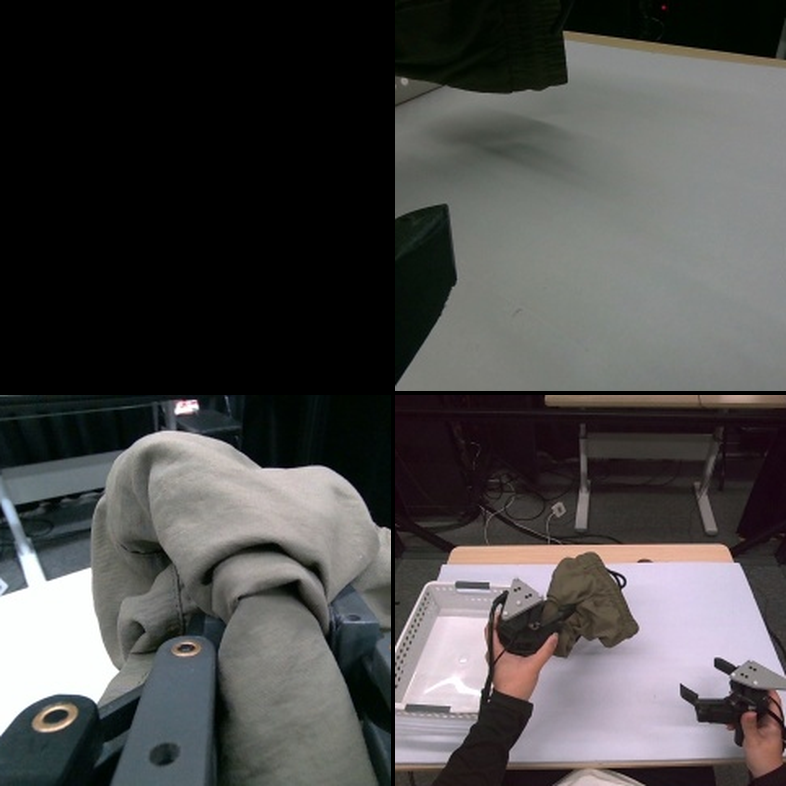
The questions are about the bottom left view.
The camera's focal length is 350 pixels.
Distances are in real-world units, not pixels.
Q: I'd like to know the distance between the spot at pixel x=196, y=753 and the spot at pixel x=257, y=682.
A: 2.0 centimetres
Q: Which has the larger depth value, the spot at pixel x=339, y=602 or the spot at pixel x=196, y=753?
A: the spot at pixel x=339, y=602
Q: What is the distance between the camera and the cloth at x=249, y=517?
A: 8.1 centimetres
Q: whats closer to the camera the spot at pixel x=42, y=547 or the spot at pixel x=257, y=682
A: the spot at pixel x=257, y=682
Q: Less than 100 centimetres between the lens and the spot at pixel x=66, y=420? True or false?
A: false
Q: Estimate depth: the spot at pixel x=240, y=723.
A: 6.4 centimetres
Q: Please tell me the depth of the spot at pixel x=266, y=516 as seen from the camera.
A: 8.1 centimetres
